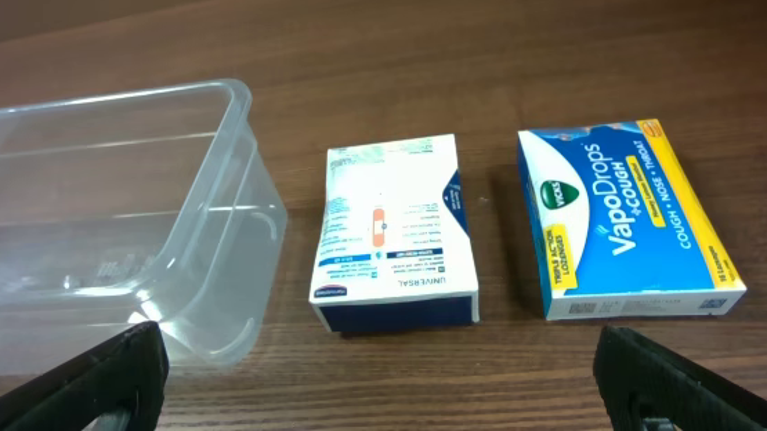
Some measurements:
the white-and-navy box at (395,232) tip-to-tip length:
109 millimeters
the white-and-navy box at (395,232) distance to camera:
228 millimeters
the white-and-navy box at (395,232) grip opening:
76 millimeters
